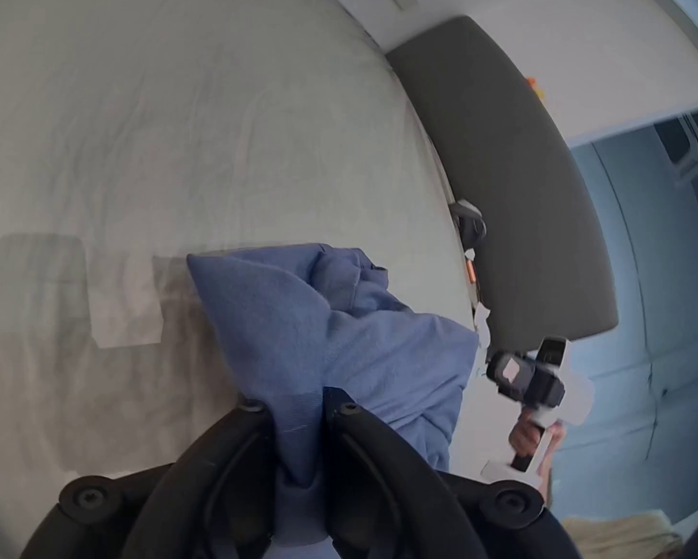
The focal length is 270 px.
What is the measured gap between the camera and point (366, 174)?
13.45 inches

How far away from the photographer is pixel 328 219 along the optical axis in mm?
241

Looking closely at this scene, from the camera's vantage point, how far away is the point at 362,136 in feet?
1.234

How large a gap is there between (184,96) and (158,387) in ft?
0.593

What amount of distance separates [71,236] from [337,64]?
0.513 metres

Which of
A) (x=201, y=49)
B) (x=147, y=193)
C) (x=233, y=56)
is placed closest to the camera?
(x=147, y=193)

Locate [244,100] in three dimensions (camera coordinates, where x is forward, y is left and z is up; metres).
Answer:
(0.183, 0.081, 0.148)

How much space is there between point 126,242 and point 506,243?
98.0 cm

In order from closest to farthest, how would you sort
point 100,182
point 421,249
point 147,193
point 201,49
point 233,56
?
point 100,182 < point 147,193 < point 201,49 < point 233,56 < point 421,249

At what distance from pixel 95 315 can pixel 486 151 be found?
1106 mm

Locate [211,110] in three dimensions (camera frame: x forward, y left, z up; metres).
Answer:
(0.152, 0.093, 0.121)

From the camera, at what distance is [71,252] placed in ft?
0.235

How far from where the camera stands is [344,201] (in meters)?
0.273

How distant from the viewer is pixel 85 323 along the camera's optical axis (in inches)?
2.87

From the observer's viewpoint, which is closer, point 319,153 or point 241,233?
point 241,233

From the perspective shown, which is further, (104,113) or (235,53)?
(235,53)

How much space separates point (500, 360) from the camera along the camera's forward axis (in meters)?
0.256

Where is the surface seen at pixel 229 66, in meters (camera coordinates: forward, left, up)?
(0.175, 0.097, 0.188)

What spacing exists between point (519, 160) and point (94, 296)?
1.092 metres

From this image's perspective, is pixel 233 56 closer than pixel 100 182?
No

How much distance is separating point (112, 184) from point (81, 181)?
1.7cm

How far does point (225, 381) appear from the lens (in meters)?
0.123

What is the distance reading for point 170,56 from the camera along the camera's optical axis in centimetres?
12.4
